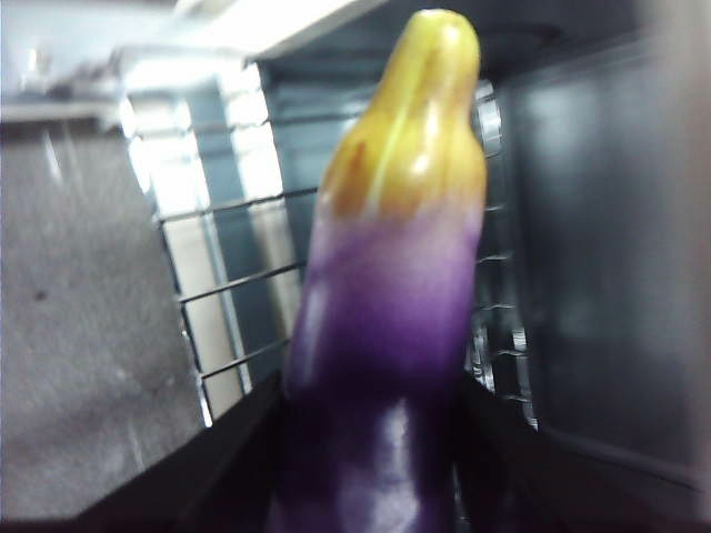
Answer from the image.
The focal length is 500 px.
> Compute the depth of the spot at pixel 376,262 in camera coordinates. I need it in centimetres. Number only.
8.9
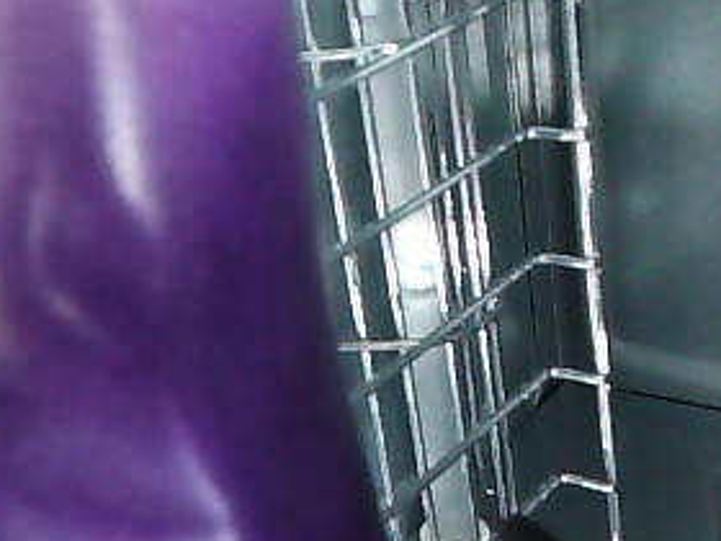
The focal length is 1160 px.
> Compute the depth of the spot at pixel 217,477 in camera coordinates. I need it in centimetres. Number only.
9.4
